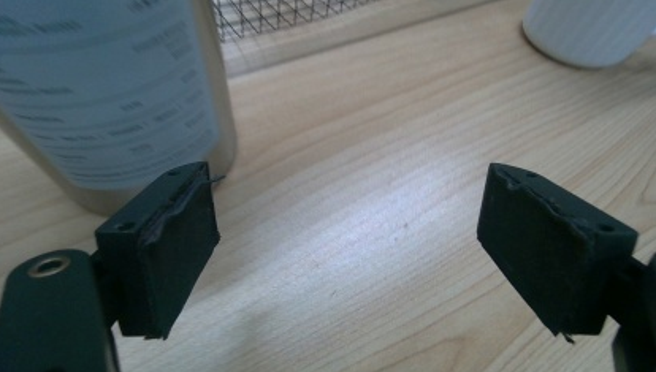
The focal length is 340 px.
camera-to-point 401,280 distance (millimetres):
155
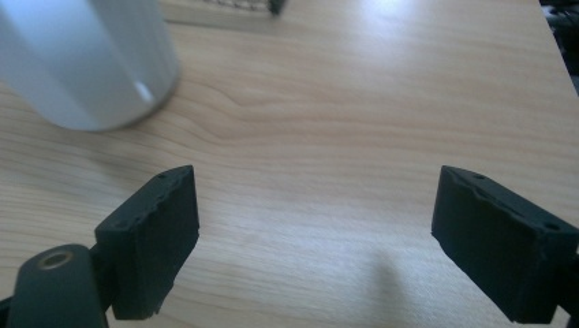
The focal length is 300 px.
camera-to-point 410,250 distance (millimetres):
128
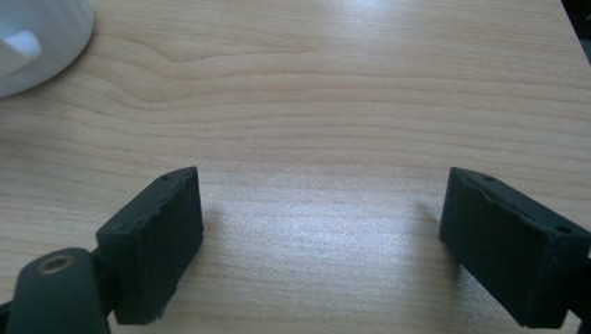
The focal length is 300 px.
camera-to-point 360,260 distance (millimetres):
100
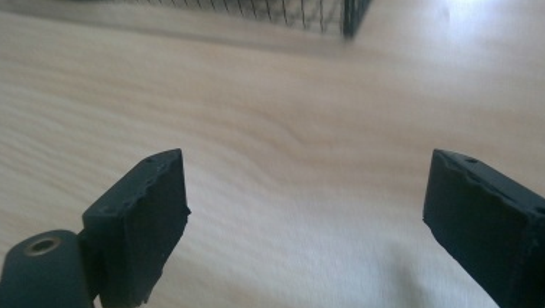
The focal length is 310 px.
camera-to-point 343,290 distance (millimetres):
120
